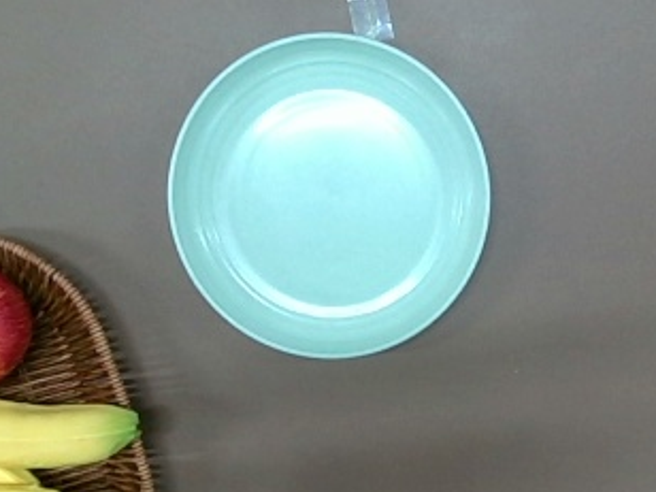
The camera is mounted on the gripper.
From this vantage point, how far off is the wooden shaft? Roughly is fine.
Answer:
The camera can't see the wooden shaft from here.
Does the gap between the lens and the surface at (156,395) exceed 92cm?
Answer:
no
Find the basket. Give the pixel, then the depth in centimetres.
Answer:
(101,397), 54cm
